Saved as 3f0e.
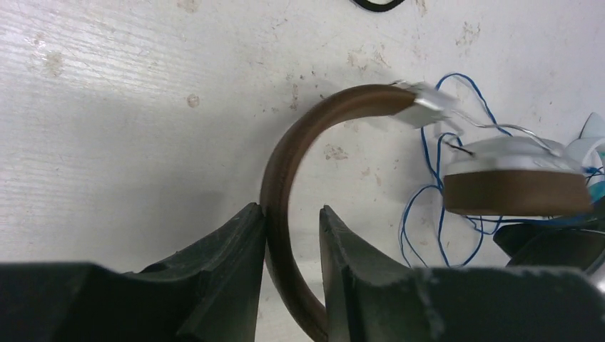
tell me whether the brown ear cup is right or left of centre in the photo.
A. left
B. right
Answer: B
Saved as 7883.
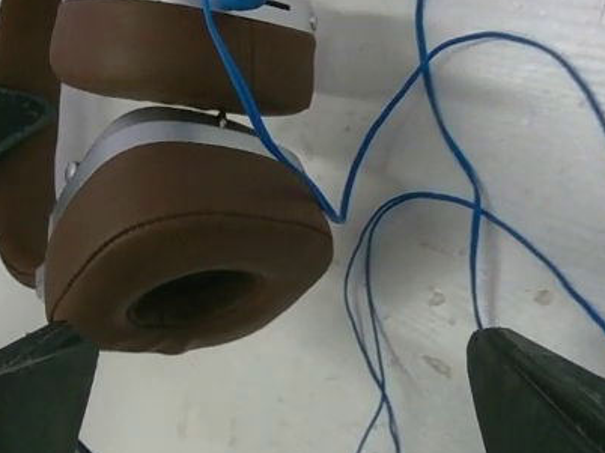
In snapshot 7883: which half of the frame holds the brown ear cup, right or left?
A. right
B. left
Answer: B
